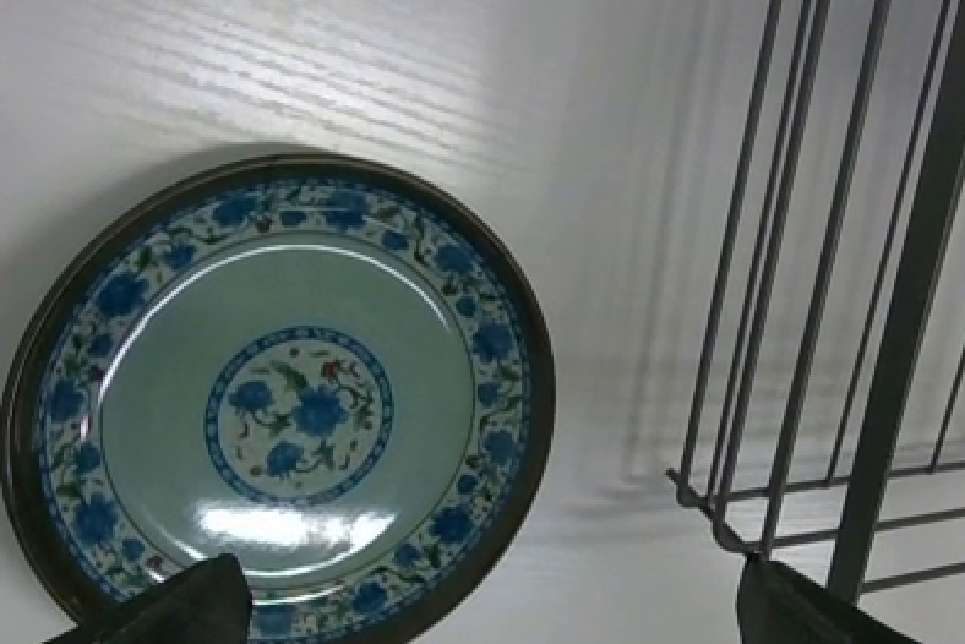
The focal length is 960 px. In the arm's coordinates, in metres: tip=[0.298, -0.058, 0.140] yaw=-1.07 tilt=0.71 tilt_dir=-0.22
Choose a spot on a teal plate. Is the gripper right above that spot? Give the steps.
Teal plate: pixel (290, 370)
Going straight down, the gripper lands at: (257, 373)
Gap right in the picture: about 0.009 m
Gap up in the picture: about 0.000 m
Picture right, in the arm's axes = (cos(yaw), sin(yaw)) = (cos(-1.07), sin(-1.07)) = (0.480, -0.877)
Picture up, in the arm's axes = (-sin(yaw), cos(yaw)) = (0.877, 0.480)
Move = gap right * picture right + gap up * picture up = 0.009 * (0.480, -0.877) + 0.000 * (0.877, 0.480) = (0.004, -0.008) m
Goal = tip + move = (0.298, -0.058) + (0.004, -0.008) = (0.302, -0.066) m
Distance to move = sqrt(0.004^2 + (-0.008)^2) = 0.009 m
Lined up (within 0.02 m)? 0.009 < 0.02, so yes
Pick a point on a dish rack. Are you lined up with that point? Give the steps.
Dish rack: pixel (958, 175)
Going straight down, the gripper lands at: (257, 373)
Gap right in the picture: about 0.133 m
Gap up in the picture: about 0.053 m
Picture right, in the arm's axes = (cos(yaw), sin(yaw)) = (cos(-1.07), sin(-1.07)) = (0.480, -0.877)
Picture up, in the arm's axes = (-sin(yaw), cos(yaw)) = (0.877, 0.480)
Move = gap right * picture right + gap up * picture up = 0.133 * (0.480, -0.877) + 0.053 * (0.877, 0.480) = (0.110, -0.091) m
Goal = tip + move = (0.298, -0.058) + (0.110, -0.091) = (0.408, -0.149) m
Distance to move = sqrt(0.110^2 + (-0.091)^2) = 0.143 m
Lined up (within 0.02 m)? 0.143 >= 0.02, so no
